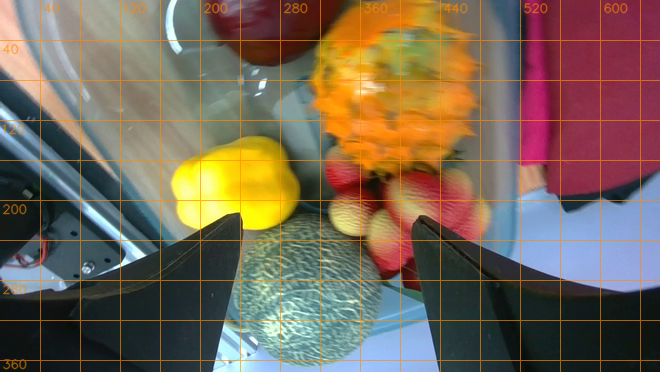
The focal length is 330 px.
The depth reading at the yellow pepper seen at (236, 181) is 8.7 inches.
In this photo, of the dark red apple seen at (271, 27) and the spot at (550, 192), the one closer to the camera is the dark red apple seen at (271, 27).
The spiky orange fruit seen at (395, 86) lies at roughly 6.7 inches from the camera.
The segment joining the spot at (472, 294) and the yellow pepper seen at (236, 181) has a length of 6.6 inches.
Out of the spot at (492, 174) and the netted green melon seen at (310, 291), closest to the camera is the netted green melon seen at (310, 291).
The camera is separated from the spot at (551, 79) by 10.0 inches.
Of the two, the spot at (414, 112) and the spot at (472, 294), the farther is the spot at (414, 112).
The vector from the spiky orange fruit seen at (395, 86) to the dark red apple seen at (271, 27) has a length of 3.0 inches.
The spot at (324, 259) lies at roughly 9.2 inches from the camera.
